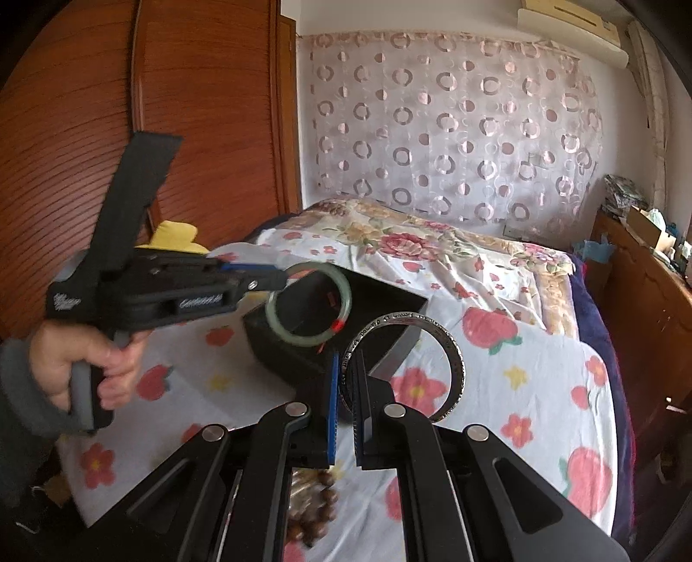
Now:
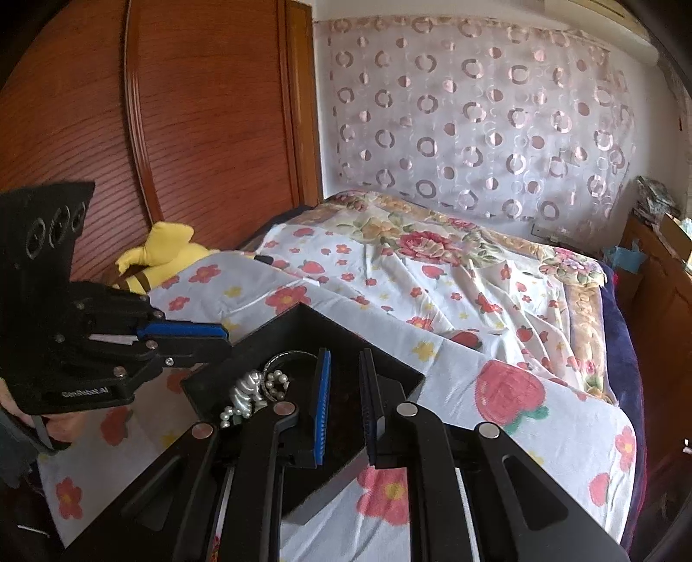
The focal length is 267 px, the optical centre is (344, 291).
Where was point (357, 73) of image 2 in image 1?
[337, 87]
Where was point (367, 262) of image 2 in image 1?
[353, 260]
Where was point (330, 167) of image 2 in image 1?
[309, 178]
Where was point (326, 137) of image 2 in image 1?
[306, 149]
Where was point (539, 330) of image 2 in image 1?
[512, 311]
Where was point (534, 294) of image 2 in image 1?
[506, 283]
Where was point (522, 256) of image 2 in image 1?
[494, 251]
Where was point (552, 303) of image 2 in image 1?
[523, 289]
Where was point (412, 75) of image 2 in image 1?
[389, 88]
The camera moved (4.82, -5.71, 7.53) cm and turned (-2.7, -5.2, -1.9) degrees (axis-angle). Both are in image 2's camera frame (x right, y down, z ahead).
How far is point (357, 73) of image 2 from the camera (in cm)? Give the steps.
In image 1: (337, 87)
Lens distortion: too large to triangulate
Depth ≈ 147.9 cm
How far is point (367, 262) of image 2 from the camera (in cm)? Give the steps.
In image 1: (353, 260)
Lens distortion: small
Corrected for the turn = (353, 260) rotated by (2.7, 5.2, 1.9) degrees = (379, 248)
Parallax in y = 248 − 262 = -14 px
Pixels from centre = 248 − 291 = -43 px
Depth = (focal length × move down − pixels from centre × move ahead) / parallax = (267 × (-5.71) − (-43) × 7.53) / (-14) = (-1524.57 − (-323.79)) / (-14) = -1200.78 / (-14) = 85.8 cm
